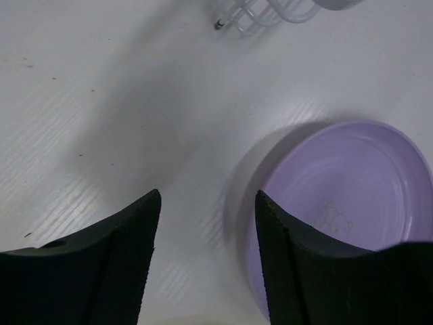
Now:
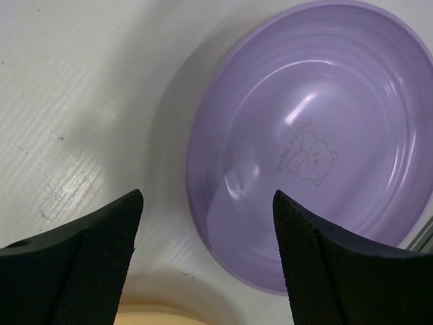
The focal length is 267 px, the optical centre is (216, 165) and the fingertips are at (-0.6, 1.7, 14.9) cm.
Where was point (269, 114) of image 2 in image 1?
[307, 195]
